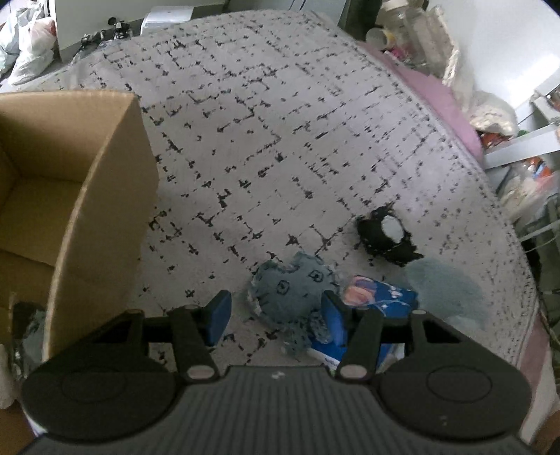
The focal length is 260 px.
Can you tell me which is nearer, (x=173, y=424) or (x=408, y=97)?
(x=173, y=424)

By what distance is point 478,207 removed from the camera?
0.305m

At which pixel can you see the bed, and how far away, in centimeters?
(455, 192), 29.9 centimeters

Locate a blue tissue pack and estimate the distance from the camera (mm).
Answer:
(380, 296), 166 mm

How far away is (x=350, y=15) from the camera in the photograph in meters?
0.416

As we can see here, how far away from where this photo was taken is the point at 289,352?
0.163 m

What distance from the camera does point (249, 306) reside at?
0.571 feet

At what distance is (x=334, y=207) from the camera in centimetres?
22.6

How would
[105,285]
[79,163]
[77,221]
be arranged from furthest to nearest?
1. [79,163]
2. [105,285]
3. [77,221]

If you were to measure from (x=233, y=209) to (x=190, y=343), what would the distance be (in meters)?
0.135

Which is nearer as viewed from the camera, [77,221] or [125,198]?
[77,221]

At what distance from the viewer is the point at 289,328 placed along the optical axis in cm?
16.2

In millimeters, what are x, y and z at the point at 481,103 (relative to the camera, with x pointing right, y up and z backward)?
(496, 318, -428)

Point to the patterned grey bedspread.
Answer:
(280, 123)

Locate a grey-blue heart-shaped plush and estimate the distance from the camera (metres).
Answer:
(294, 291), 0.167 metres

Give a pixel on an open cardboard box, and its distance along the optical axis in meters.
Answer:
(102, 196), 0.089 meters

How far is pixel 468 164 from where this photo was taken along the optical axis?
1.111 feet

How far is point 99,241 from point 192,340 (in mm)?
60

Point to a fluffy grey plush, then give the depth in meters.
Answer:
[445,291], 0.143 meters

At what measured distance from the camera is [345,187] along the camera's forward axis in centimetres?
23.8

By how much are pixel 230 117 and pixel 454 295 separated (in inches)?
9.29

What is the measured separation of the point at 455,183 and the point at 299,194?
0.256 meters

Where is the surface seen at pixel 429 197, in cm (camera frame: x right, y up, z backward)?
(18.6, 4.5, -27.7)
